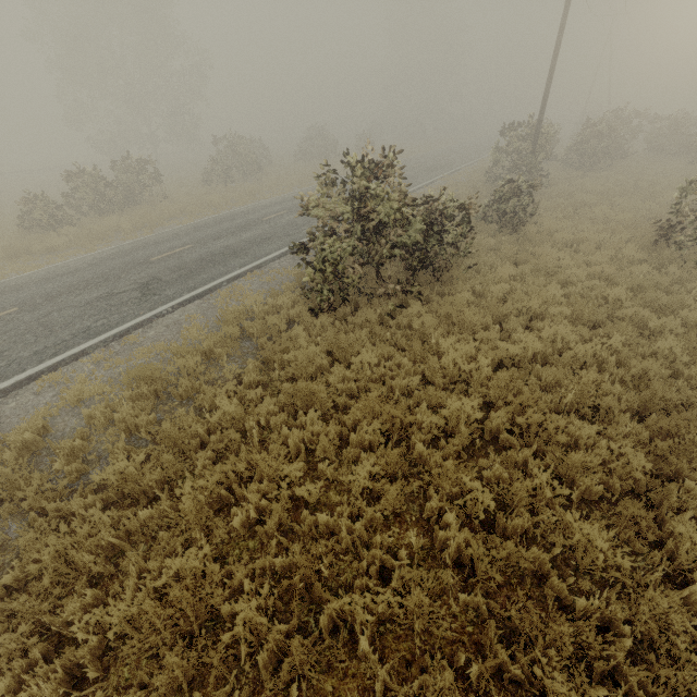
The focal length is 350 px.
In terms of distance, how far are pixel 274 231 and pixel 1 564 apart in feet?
42.9

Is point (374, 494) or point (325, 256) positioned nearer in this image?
point (374, 494)

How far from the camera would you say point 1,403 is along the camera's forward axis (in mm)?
6633

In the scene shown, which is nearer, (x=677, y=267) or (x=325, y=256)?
(x=325, y=256)

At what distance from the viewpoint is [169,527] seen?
15.3ft

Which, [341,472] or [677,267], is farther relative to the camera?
[677,267]

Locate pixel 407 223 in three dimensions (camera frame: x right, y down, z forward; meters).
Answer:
(1.42, -2.97, 8.31)

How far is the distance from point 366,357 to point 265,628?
4.32 metres

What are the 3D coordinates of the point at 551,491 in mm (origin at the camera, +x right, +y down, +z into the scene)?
(2604, 1836, 4469)

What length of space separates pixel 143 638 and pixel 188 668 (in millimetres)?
554

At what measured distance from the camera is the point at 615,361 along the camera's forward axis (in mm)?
6691

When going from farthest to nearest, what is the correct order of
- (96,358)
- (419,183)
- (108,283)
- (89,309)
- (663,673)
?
(419,183), (108,283), (89,309), (96,358), (663,673)

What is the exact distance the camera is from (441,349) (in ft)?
22.3

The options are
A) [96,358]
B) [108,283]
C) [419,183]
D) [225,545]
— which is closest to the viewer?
[225,545]

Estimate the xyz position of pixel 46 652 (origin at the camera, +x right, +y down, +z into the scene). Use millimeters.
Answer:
(-2993, 3014, 3451)

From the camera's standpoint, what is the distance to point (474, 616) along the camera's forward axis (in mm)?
3654

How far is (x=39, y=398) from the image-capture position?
6.77m

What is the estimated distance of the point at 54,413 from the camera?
626cm

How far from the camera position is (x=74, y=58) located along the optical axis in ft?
95.6

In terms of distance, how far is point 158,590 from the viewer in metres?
3.98

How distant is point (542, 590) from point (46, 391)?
29.2 ft
